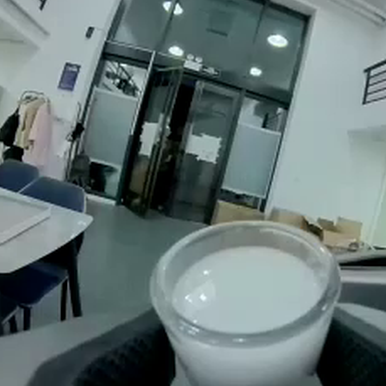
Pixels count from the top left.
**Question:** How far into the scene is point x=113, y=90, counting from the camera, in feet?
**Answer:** 14.2

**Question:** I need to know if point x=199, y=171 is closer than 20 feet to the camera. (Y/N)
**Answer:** Y

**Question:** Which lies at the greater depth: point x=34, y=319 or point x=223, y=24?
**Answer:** point x=223, y=24

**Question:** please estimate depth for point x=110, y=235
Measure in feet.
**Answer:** 10.3

